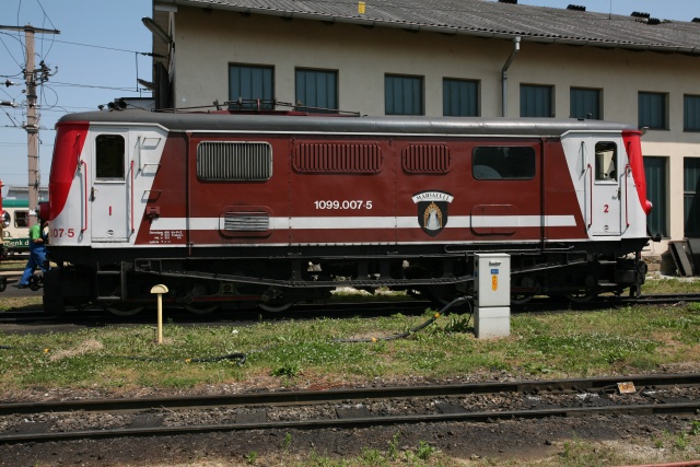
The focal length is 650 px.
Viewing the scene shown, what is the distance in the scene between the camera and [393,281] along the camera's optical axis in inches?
463

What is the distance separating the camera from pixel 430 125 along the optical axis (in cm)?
1193

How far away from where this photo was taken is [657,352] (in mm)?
8711

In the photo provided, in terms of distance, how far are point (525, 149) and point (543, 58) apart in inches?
311

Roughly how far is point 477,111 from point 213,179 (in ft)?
32.1

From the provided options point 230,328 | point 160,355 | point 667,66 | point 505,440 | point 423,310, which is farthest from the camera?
point 667,66

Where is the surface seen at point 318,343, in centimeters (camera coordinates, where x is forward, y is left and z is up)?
(892, 43, -153)

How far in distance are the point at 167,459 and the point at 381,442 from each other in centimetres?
186

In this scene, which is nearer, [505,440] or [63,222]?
[505,440]

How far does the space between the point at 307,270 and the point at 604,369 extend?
18.6 ft

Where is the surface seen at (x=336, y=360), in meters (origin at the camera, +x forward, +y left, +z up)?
(8.20, 0.17, -1.61)

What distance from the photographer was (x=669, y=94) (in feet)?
66.2

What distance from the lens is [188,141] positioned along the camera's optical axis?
36.3 ft

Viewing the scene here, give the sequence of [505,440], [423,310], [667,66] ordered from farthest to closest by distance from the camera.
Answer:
[667,66]
[423,310]
[505,440]

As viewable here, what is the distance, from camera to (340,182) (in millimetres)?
11586

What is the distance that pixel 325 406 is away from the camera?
6770 mm

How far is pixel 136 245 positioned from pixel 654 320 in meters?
8.80

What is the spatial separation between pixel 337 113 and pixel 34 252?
28.2ft

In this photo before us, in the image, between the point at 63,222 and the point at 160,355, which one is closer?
the point at 160,355

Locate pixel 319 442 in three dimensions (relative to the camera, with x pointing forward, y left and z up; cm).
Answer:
(585, 27, -189)

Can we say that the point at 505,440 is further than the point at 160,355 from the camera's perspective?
No

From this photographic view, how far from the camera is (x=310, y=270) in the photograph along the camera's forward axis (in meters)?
12.2

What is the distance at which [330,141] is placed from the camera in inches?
457
